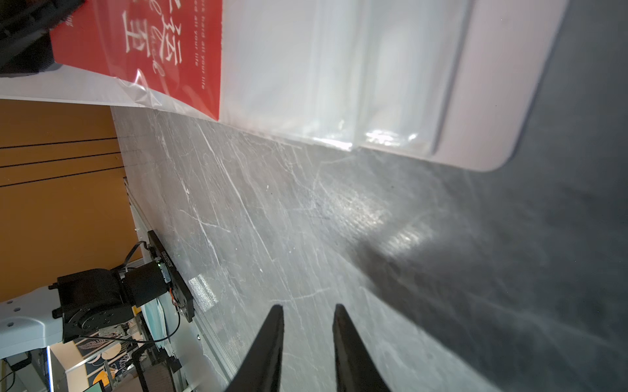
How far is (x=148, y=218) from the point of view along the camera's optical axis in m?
0.48

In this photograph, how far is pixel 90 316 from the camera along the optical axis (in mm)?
317

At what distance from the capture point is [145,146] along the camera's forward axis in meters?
0.34

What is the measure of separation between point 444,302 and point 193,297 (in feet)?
1.28

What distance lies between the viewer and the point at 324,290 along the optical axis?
12.7 centimetres

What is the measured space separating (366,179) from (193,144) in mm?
178

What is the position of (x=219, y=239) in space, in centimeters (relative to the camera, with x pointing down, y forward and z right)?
(4.5, 21.8, -8.7)

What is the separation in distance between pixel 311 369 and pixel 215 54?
0.651ft

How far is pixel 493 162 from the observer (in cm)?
6.2

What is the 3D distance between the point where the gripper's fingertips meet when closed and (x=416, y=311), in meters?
0.04

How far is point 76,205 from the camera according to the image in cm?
54.3

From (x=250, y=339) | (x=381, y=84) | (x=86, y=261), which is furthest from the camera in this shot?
(x=86, y=261)

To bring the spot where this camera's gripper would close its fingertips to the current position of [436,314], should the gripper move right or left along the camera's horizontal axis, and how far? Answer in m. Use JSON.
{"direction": "right", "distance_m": 0.049}

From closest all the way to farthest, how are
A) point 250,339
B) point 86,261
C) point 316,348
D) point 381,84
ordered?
point 381,84
point 316,348
point 250,339
point 86,261

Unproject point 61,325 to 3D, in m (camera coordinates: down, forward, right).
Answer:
(0.171, 0.300, -0.335)

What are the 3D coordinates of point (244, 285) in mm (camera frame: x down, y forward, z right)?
(82, 205, -58)

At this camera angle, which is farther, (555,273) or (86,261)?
(86,261)

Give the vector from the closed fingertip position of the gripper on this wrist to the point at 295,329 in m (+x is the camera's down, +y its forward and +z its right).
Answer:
(0.043, 0.065, -0.009)

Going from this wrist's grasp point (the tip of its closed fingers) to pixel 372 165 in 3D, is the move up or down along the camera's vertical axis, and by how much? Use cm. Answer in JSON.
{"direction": "up", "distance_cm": 6.0}

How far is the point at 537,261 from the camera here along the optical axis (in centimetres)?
6.1

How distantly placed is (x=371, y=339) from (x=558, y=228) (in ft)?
0.29

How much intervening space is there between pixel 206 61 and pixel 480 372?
177 millimetres

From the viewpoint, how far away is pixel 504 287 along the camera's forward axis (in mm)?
68

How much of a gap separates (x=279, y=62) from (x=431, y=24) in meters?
0.06

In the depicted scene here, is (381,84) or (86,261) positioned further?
(86,261)

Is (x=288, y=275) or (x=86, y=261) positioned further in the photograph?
(x=86, y=261)

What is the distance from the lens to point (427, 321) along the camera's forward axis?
0.09 metres
